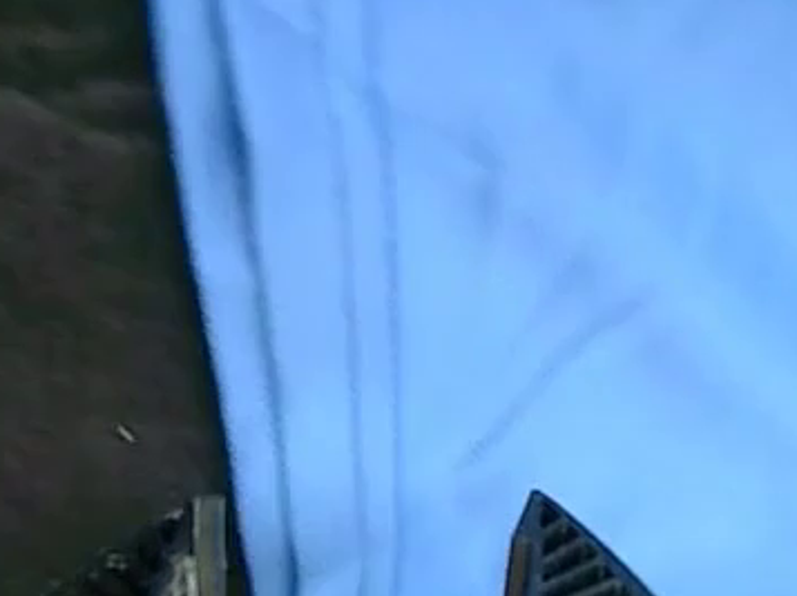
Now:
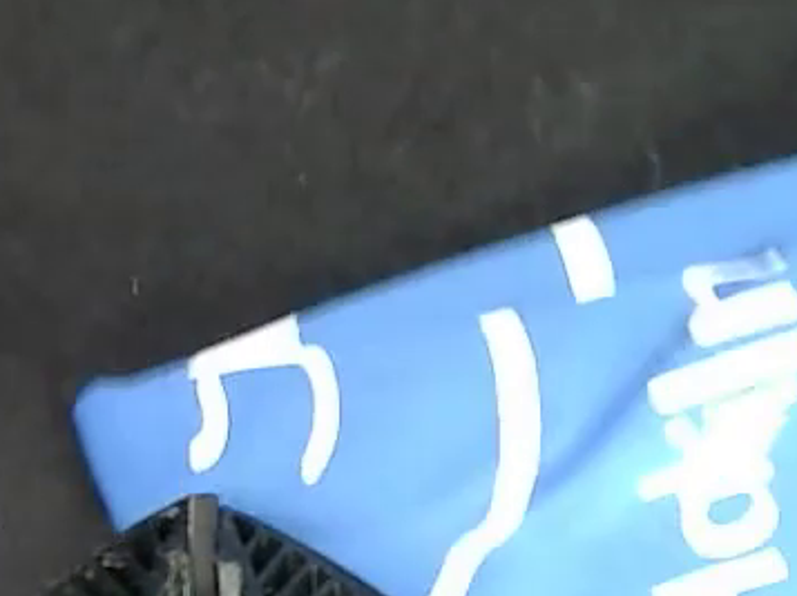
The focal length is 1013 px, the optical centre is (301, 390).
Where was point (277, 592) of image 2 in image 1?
on the gripper
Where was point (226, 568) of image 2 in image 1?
moved
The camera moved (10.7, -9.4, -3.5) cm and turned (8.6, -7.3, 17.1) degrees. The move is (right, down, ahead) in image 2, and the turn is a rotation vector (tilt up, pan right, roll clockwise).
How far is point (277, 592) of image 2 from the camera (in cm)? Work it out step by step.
In image 1: it moves with the camera, so can't triangulate
Depth ≈ 11.8 cm
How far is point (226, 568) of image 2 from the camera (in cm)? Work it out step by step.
In image 1: it moved, so can't triangulate
Depth ≈ 12.4 cm
